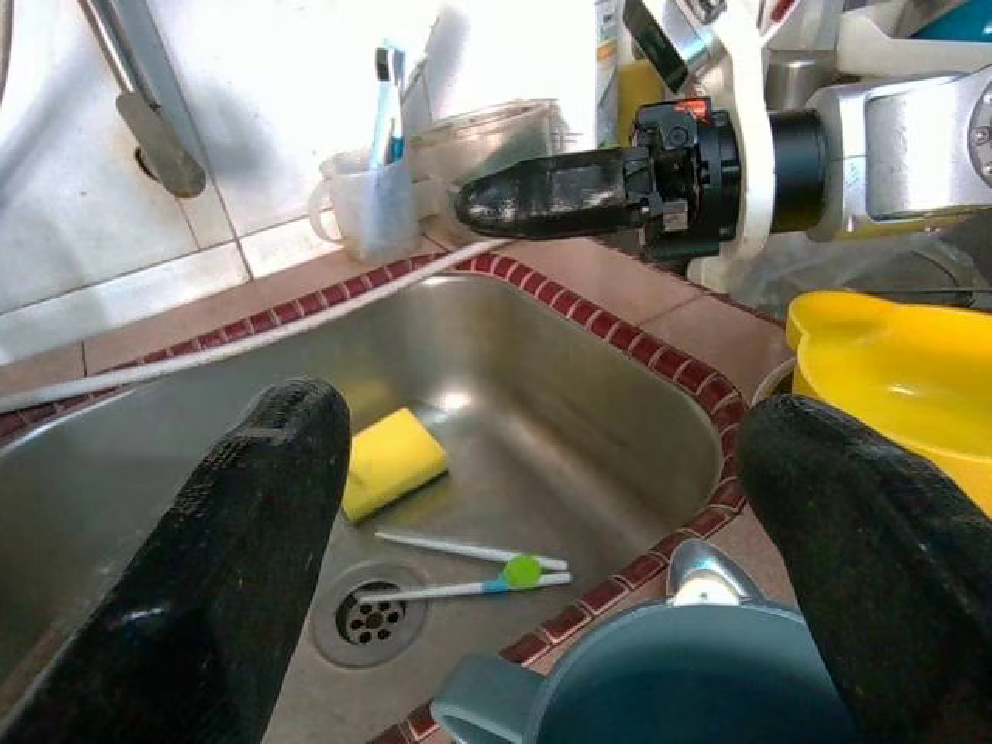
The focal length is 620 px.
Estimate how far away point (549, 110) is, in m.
0.510
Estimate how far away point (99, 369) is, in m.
0.438
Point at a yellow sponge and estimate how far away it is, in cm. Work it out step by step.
Pixel: (397, 456)
Opposite edges: (364, 429), (402, 495)
Span in pixels = sqrt((402 - 364)^2 + (495 - 429)^2) = 76 px
True span ≈ 6.7 cm
Depth = focal length * true span / span in pixels = 620 * 6.7 / 76 = 54.7 cm
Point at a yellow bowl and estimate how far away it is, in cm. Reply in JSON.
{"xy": [907, 368], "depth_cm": 28.2}
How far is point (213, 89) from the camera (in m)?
0.450
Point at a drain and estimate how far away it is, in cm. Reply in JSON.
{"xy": [357, 634], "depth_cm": 42.8}
